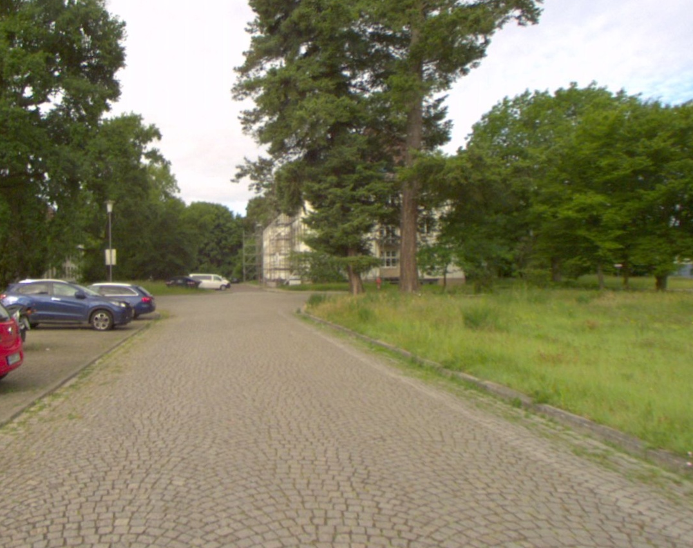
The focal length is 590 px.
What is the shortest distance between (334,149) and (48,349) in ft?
67.7

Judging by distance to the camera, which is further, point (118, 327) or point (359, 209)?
point (359, 209)

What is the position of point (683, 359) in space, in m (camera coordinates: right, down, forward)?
(5.45, 1.47, 11.64)

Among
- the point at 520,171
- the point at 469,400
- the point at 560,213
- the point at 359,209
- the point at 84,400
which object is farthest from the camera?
the point at 560,213

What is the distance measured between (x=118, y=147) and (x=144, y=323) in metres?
19.2

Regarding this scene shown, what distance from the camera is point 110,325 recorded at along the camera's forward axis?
16.7 meters

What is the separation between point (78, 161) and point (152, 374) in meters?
29.1

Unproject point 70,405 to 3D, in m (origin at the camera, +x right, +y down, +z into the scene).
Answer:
(-3.87, 1.84, 7.48)

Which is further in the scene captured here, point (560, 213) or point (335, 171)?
point (560, 213)

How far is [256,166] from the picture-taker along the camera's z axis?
34107 mm

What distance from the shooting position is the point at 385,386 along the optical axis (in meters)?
9.29

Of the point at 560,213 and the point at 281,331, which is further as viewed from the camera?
the point at 560,213

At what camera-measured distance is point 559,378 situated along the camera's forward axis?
368 inches

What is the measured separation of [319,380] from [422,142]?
22913mm

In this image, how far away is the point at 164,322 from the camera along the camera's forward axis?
869 inches

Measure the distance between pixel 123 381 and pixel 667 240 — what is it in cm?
3531

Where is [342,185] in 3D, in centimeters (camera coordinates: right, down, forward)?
(-62, -449, 3058)

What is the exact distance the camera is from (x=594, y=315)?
67.5ft

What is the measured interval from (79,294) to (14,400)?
9.67 metres

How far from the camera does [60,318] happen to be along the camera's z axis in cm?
1630

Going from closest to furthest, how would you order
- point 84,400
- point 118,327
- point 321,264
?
1. point 84,400
2. point 118,327
3. point 321,264

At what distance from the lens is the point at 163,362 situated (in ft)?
35.9

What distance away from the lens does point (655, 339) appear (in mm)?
14379
